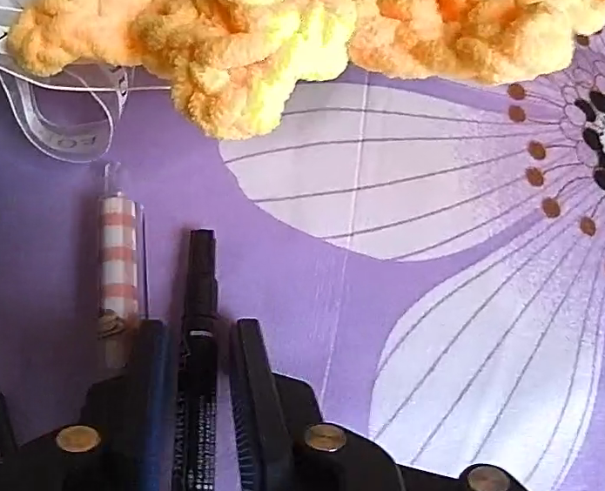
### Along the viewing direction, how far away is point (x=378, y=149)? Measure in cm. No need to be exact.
Point (x=378, y=149) sits about 15 cm away.

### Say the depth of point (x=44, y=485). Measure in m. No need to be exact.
Depth: 0.06 m.

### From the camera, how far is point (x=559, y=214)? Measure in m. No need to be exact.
Estimated at 0.14 m.

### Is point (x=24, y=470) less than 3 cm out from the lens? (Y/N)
N

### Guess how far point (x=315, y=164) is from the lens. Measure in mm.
It's about 149 mm away.

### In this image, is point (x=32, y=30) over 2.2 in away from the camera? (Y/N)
Y

